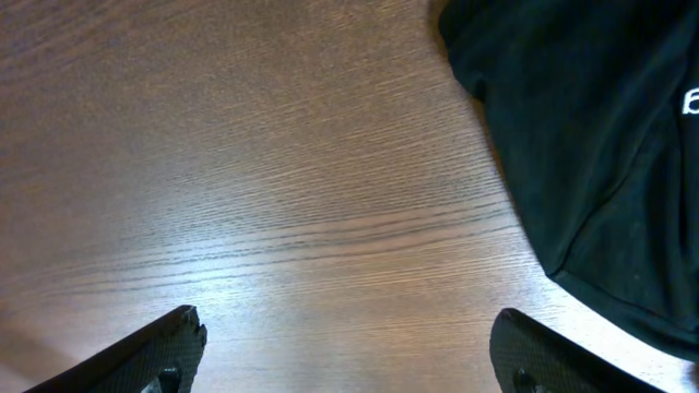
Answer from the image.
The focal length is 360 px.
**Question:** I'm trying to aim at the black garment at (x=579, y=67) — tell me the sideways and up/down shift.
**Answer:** Slide 0.100 metres to the right and 0.059 metres up.

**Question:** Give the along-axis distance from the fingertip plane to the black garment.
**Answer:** Estimated 0.090 metres.

